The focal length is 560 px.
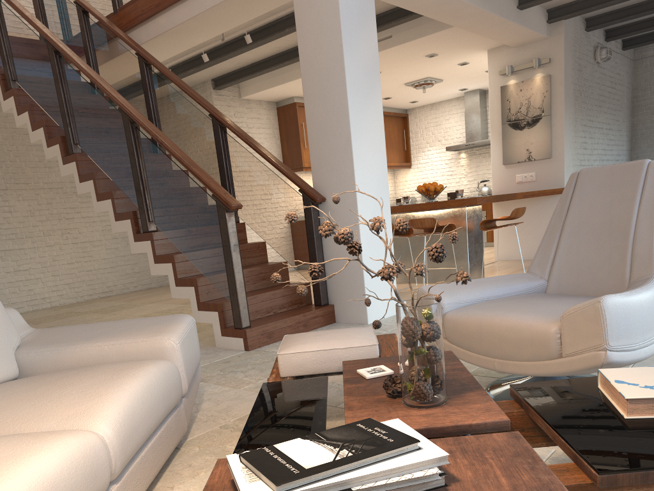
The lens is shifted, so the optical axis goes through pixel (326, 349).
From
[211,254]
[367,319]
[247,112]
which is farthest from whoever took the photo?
[247,112]

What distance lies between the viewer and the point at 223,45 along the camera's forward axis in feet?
22.2

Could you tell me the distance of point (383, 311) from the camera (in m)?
4.72

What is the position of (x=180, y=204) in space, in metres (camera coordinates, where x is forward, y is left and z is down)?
(4.27, 1.12, -1.11)

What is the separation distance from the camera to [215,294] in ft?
14.5

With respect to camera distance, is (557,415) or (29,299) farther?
(29,299)

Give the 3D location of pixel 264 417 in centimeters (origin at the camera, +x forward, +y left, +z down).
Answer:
(174, 20, 21)

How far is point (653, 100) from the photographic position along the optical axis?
361 inches

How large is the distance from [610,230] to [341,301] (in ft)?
8.03

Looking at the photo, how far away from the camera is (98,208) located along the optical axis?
16.4 feet

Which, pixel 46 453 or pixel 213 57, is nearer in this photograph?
pixel 46 453

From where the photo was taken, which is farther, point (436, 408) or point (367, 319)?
point (367, 319)

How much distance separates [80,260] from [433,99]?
23.1 ft

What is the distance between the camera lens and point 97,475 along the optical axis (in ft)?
4.98

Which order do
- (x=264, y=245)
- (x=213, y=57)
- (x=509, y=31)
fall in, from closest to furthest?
(x=264, y=245) → (x=509, y=31) → (x=213, y=57)

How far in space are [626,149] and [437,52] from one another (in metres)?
4.10

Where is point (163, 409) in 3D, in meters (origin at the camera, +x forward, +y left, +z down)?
(2.10, 0.62, 0.23)

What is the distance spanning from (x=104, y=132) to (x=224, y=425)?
3.33m

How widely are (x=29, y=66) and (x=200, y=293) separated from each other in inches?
120

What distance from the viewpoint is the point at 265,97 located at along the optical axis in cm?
888

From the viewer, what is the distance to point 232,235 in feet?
13.0

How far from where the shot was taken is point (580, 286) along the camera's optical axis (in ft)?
8.79

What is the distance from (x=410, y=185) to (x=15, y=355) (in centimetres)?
1052
